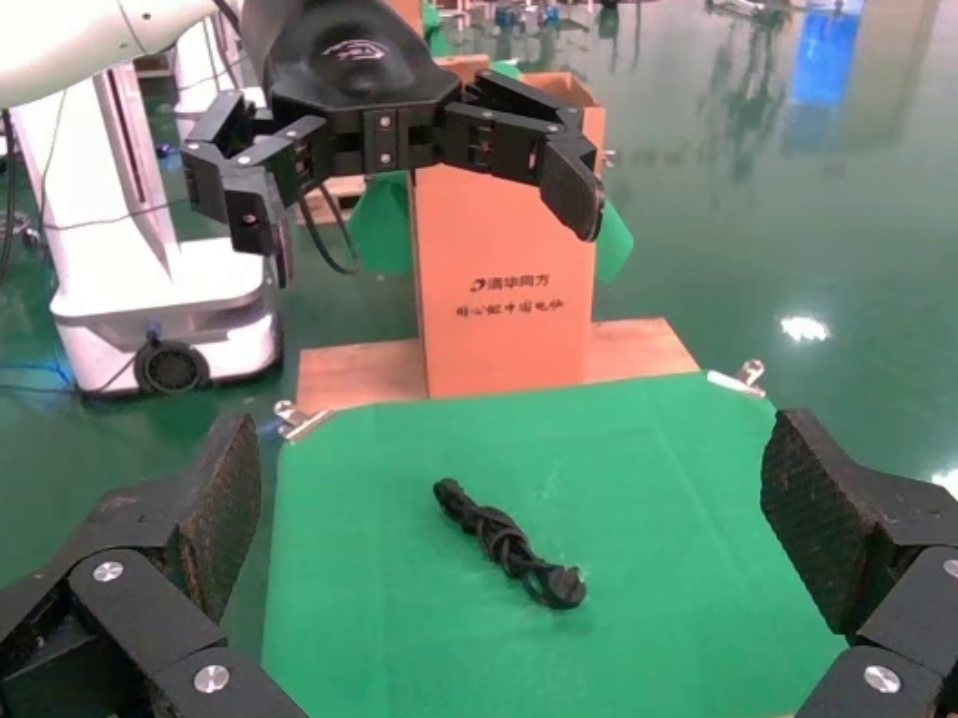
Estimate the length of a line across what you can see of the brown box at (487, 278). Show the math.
True size ≈ 21.0 cm
Edge pixels: (418, 282), (592, 272)
Size in the image = √((592 − 418)² + (282 − 272)²) = 174 px
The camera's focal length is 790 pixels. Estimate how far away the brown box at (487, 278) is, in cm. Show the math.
Distance = focal length × true size / size in the image = 790 × 21.0 / 174 = 95.3 cm
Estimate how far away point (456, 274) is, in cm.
93.3
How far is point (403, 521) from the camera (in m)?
0.801
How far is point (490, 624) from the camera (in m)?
0.690
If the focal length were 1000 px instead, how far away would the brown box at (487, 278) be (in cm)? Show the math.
Distance = focal length × true size / size in the image = 1000 × 21.0 / 174 = 120.7 cm
